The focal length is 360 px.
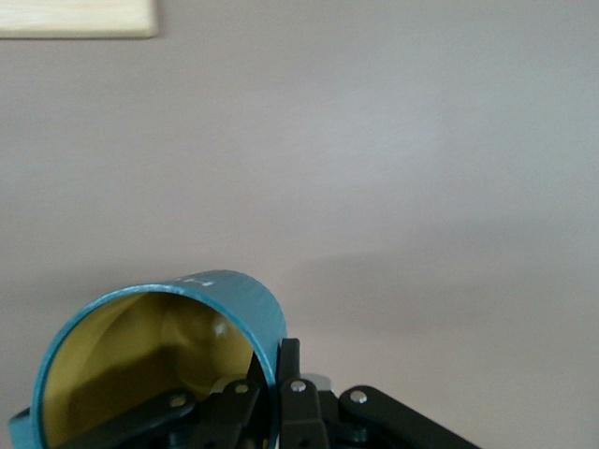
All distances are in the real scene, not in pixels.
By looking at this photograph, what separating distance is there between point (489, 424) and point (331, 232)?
28.1 cm

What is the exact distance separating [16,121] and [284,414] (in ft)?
1.188

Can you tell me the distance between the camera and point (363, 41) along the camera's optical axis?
1.148 ft

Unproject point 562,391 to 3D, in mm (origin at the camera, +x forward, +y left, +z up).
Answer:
(406, -294, -187)

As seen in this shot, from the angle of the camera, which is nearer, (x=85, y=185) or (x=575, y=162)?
(x=85, y=185)

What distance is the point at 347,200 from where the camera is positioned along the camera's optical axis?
1.181 ft

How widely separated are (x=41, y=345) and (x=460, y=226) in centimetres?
42.6

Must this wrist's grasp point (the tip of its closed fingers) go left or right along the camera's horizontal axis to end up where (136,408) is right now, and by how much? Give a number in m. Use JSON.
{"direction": "left", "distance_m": 0.038}

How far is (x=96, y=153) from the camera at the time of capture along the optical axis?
32.8 centimetres

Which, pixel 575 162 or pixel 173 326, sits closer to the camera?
pixel 173 326

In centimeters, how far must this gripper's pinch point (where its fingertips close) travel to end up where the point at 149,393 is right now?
7.0

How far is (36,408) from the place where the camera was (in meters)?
0.119

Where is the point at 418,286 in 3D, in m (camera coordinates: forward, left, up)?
(0.376, -0.122, -0.063)

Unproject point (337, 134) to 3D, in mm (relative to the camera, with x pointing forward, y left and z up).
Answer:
(354, -35, 90)

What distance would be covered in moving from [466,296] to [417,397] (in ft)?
0.391

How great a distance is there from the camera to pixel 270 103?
34.4 cm

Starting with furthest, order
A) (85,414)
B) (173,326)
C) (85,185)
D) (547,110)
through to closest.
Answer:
1. (547,110)
2. (85,185)
3. (173,326)
4. (85,414)

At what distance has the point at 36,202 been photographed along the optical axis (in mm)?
325

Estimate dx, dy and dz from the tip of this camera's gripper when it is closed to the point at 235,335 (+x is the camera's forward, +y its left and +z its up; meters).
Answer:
(0.045, 0.028, -0.003)

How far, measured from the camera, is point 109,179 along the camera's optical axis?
1.087 feet

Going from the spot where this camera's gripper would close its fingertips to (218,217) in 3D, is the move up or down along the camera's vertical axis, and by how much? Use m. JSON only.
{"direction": "up", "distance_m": 0.068}

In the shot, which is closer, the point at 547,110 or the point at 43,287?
the point at 43,287

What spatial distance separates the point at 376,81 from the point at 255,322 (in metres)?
0.294

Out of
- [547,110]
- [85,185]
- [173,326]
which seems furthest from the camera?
[547,110]

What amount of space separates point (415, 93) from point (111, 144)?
0.966 feet

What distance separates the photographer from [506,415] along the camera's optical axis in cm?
40.0

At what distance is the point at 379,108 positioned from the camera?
35.7 cm
